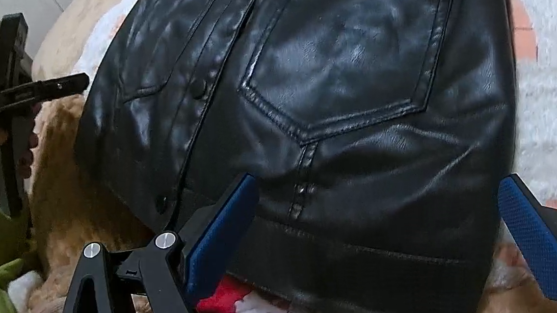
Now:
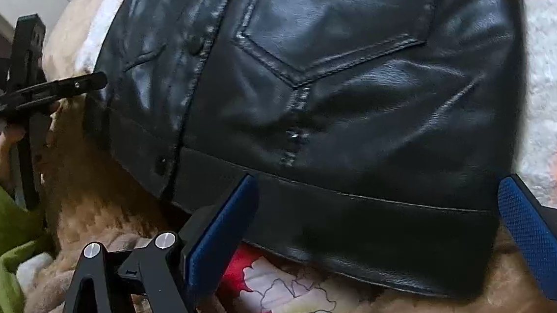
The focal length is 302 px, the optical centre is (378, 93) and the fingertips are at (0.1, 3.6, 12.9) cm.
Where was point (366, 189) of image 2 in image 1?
[370, 241]
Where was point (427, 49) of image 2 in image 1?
[427, 116]
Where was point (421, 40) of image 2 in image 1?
[422, 107]
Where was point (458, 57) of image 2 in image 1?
[455, 125]
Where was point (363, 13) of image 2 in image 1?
[367, 75]
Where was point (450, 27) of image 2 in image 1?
[449, 96]
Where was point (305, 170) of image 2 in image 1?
[311, 222]
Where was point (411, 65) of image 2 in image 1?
[412, 131]
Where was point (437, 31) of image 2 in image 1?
[436, 99]
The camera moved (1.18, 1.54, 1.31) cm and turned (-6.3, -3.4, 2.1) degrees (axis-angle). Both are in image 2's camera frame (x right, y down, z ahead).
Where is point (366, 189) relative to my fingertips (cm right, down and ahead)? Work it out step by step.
Same point in image 1: (370, 241)
Lens distortion: noticeable, but triangulation still works here
Without the rotation = (370, 241) rotated by (6.3, 3.4, -2.1) degrees = (392, 202)
Shift in x = 392 - 366 = 26 px
Pixels from centre = 392 - 378 = 14 px
Depth = (focal length * move right - pixels from centre * move ahead) / shift = (302 * 1.18 - 14 * 1.31) / 26 = (356.36 - 18.34) / 26 = 338.02 / 26 = 13.0 cm
Right of the camera ~ -0.5 cm
Down from the camera ~ 4.3 cm
From the fingertips = (right, down, depth) - fingertips = (-0.5, 4.3, 13.0) - (0.1, 3.6, 12.9) = (-0.6, 0.7, 0.1) cm
Is that point where the fingertips would close? yes
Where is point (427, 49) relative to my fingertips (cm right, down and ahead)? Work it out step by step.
Same point in image 1: (427, 116)
Lens distortion: small
Without the rotation = (427, 116) rotated by (6.3, 3.4, -2.1) degrees = (446, 81)
Shift in y = 81 - 49 = 32 px
Pixels from centre = 81 - 93 = -12 px
Depth = (focal length * move down - pixels from centre * move ahead) / shift = (302 * 1.54 - (-12) * 1.31) / 32 = (465.08 - (-15.72)) / 32 = 480.8 / 32 = 15.0 cm
Right of the camera = (x - centre x) * depth / focal length = (427 - 378) * 15.0 / 302 = 2.4 cm
Down from the camera = (y - centre y) * depth / focal length = (49 - 93) * 15.0 / 302 = -2.2 cm
From the fingertips = (right, down, depth) - fingertips = (2.4, -2.2, 15.0) - (0.1, 3.6, 12.9) = (2.3, -5.8, 2.1) cm
Is that point where the fingertips would close? no
